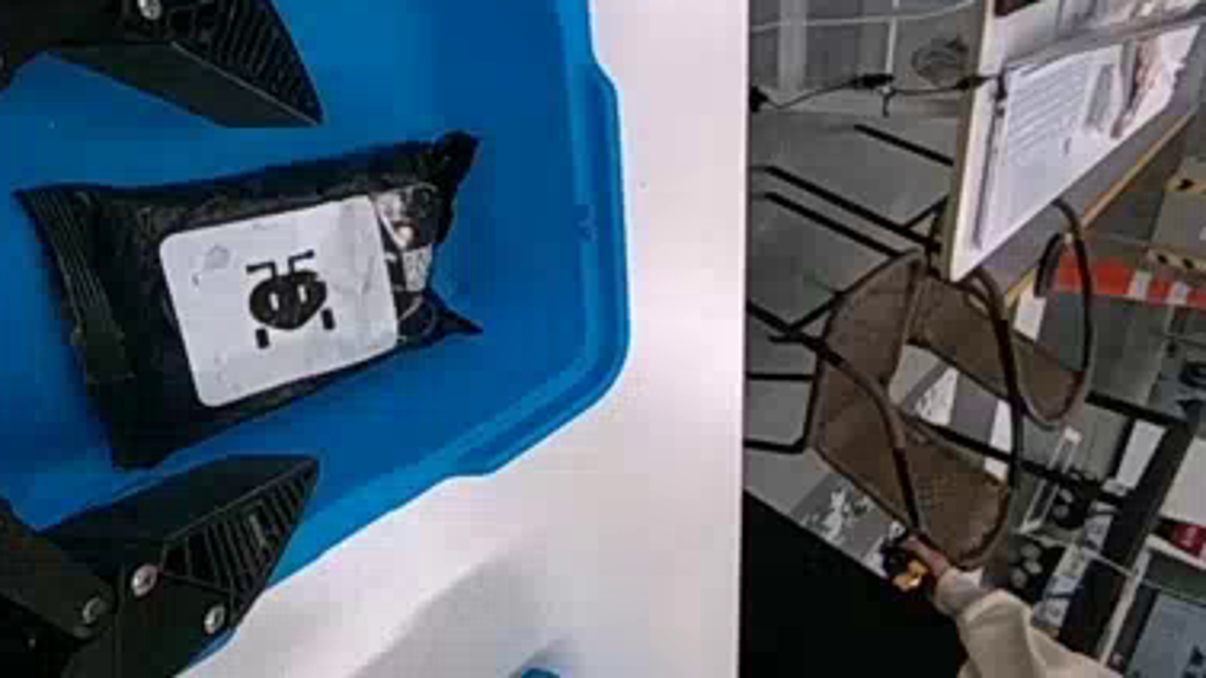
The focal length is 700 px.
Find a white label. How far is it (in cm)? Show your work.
Position in the image: (219, 327)
Edges: (175, 324), (390, 271)
Size in the image = √((390 - 175)² + (324 - 271)²) = 221 px
Real size ≈ 6.7 cm
Depth = focal length · real size / size in the image = 700 · 6.7 / 221 = 21.2 cm
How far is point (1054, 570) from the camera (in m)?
5.303
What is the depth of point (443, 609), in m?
0.358
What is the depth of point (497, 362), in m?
0.271
